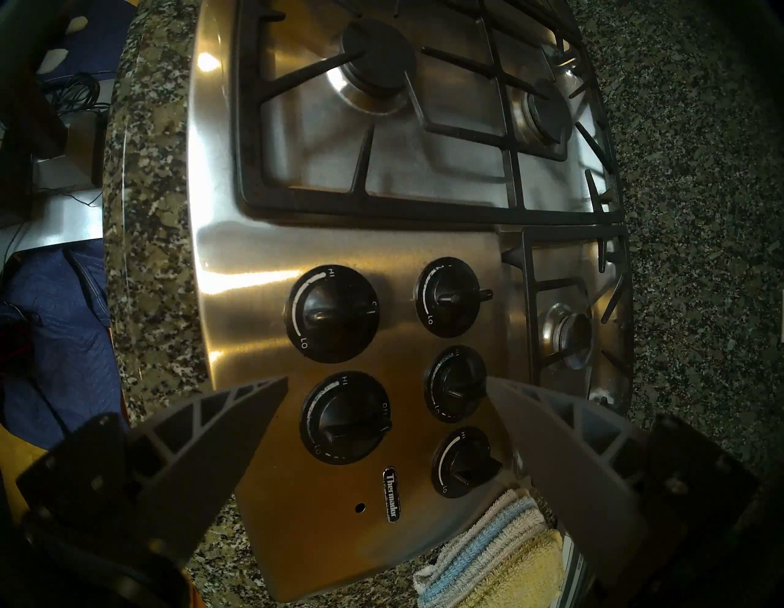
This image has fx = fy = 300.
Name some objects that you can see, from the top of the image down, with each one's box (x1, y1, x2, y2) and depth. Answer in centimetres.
stainless steel gas cooktop: [188, 0, 633, 601]; 20.8 cm
striped towel: [414, 490, 563, 608]; 21.7 cm
blue cloth: [419, 496, 536, 604]; 24.3 cm

